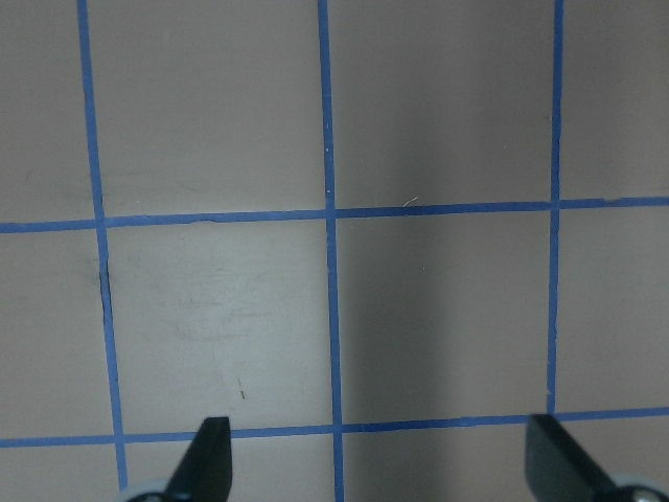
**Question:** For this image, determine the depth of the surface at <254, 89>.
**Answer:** Around 49.8 cm.

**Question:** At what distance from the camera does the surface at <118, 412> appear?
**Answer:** Around 53.1 cm.

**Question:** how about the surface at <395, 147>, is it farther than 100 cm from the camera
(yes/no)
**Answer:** No.

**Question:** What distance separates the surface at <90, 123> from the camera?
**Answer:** Around 49.6 cm.

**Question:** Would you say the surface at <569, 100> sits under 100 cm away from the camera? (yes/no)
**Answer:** Yes.

